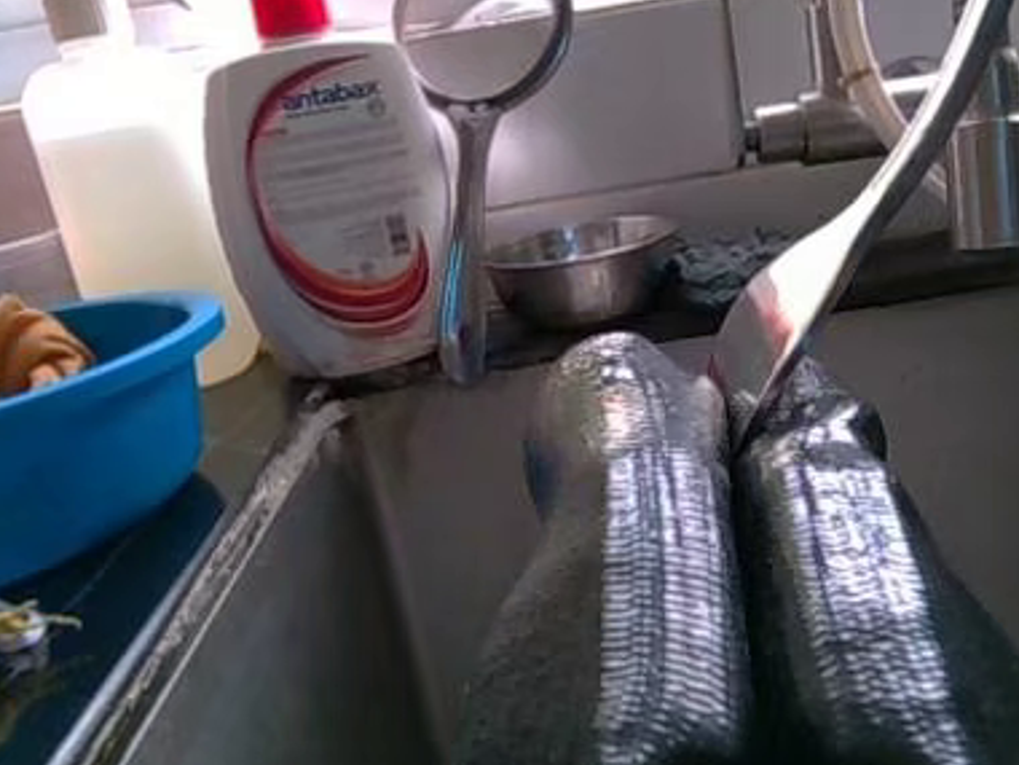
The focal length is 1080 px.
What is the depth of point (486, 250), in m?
0.474
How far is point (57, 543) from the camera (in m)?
0.294
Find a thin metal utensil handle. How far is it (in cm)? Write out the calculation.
Pixel: (475, 119)
Endpoints: (460, 382), (475, 106)
Apparent size = √((475 − 460)² + (382 − 106)²) = 276 px
Actual size ≈ 11.4 cm
Depth = focal length × actual size ÷ apparent size = 1080 × 11.4 ÷ 276 = 44.6 cm
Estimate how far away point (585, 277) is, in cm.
43.0
